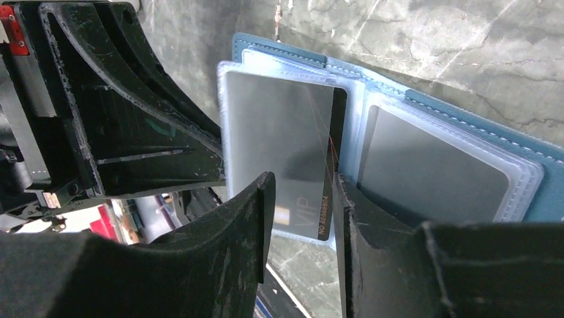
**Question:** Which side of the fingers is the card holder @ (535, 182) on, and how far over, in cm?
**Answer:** 6.5 centimeters right to line up with the card holder @ (535, 182).

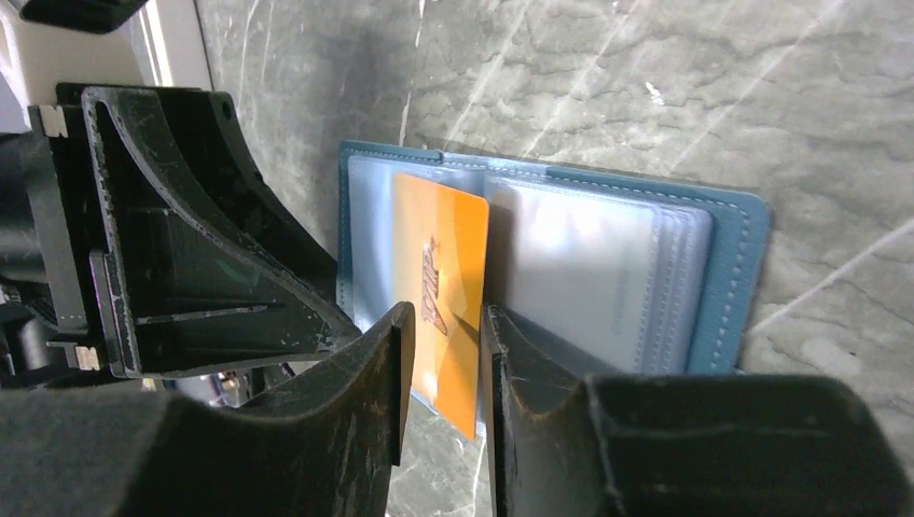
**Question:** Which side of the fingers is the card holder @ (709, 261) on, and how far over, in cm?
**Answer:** 6.3 centimeters right to line up with the card holder @ (709, 261).

